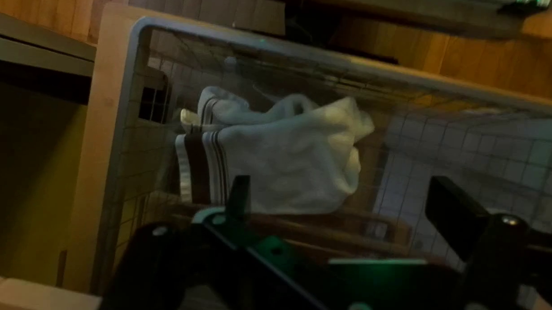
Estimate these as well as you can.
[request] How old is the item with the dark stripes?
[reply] The photo can't show how old it is.
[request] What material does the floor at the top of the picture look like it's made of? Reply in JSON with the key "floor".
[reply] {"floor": "wood"}
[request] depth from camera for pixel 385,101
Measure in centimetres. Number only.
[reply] 54.6
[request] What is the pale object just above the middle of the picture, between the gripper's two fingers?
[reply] It is a crumpled white towel with dark stripes.
